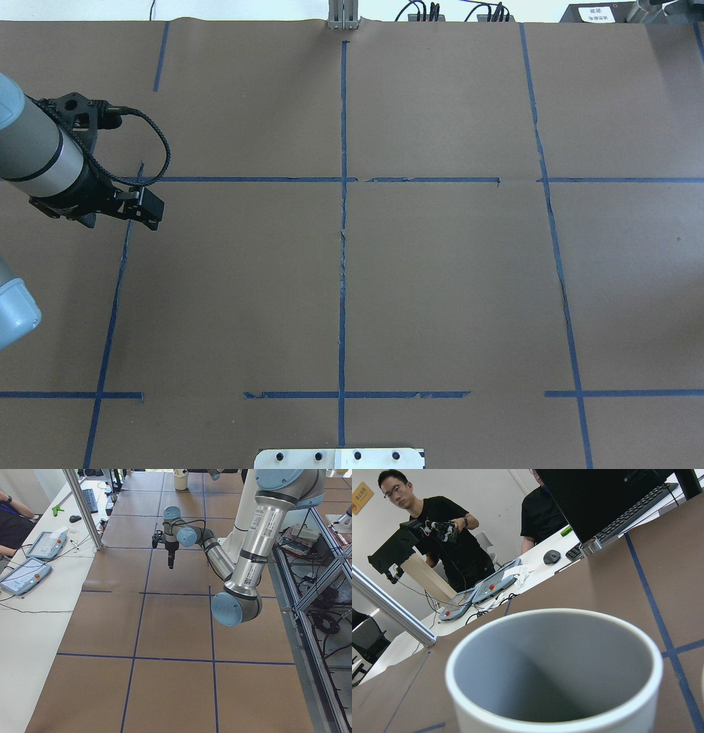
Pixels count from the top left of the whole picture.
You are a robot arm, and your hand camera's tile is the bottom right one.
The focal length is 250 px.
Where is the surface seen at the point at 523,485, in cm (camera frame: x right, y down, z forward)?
(-4.7, -109.8, 242.7)

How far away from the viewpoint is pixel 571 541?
1165 mm

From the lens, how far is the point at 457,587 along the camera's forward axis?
186.4 cm

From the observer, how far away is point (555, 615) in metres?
0.132

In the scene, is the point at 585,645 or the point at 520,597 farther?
the point at 520,597

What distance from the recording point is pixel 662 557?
503mm

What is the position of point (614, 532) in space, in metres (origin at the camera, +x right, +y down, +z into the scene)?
(0.303, -0.239, 0.897)

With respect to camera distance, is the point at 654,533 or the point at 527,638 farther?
the point at 654,533

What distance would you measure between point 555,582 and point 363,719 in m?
0.857

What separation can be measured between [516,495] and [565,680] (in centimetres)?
257.2

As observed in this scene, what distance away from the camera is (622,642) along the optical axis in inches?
4.68

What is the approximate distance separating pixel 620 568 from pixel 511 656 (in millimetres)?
497

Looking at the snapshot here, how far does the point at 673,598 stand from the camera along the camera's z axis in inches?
16.07

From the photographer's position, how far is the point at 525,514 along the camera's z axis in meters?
1.711

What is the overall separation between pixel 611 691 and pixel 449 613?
1.420 meters

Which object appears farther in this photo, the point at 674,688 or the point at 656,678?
the point at 674,688

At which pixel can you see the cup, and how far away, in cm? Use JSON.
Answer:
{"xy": [549, 661], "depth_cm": 14.2}

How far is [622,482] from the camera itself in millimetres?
664
